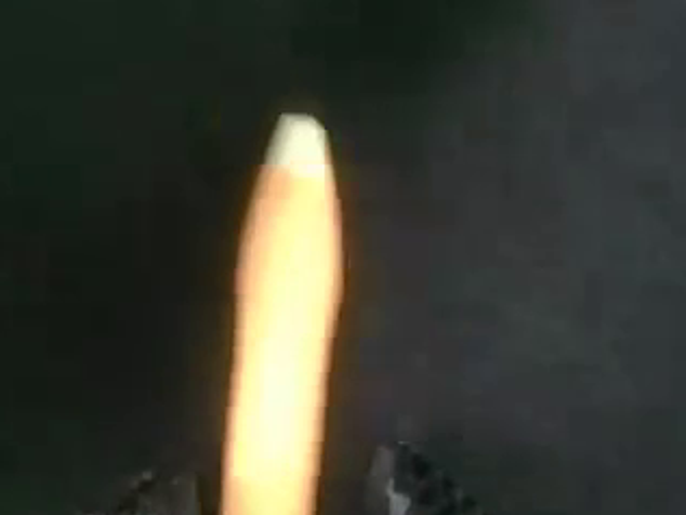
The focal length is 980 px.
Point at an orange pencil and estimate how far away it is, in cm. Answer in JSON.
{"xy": [286, 286], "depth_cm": 10.9}
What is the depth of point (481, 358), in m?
0.123
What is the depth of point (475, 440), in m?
0.126
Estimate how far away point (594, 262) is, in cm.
12.1
